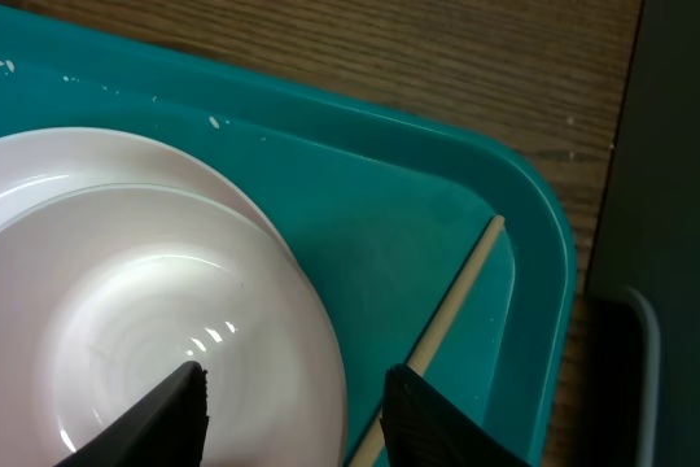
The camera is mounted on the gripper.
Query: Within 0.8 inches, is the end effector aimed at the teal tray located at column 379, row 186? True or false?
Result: false
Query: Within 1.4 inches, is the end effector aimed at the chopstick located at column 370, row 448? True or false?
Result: false
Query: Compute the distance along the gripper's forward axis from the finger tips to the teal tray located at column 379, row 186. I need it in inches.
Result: 3.5 inches
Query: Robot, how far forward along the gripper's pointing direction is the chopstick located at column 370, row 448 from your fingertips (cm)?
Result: 3.4 centimeters
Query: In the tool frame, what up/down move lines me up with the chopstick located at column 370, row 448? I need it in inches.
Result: 2.5 inches down
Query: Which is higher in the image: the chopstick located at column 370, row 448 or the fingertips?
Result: the fingertips
